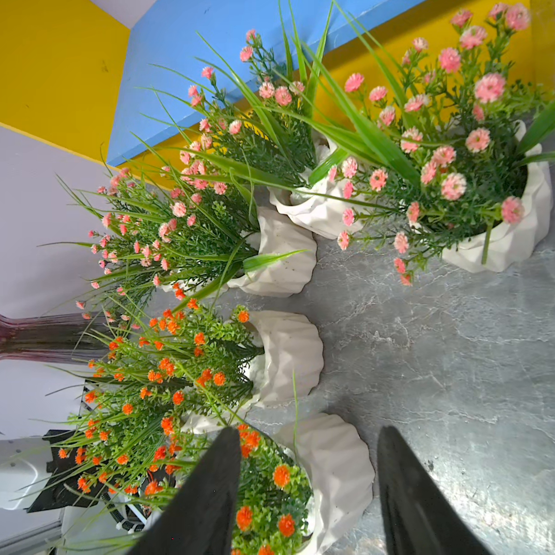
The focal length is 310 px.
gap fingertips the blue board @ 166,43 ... 0.423 m
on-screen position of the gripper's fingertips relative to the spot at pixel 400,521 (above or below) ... above
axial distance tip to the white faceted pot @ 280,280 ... 0.226 m
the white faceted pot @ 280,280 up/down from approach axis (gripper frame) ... 0.068 m down
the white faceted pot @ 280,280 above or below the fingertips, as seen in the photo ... above
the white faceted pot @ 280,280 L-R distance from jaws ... 0.029 m left
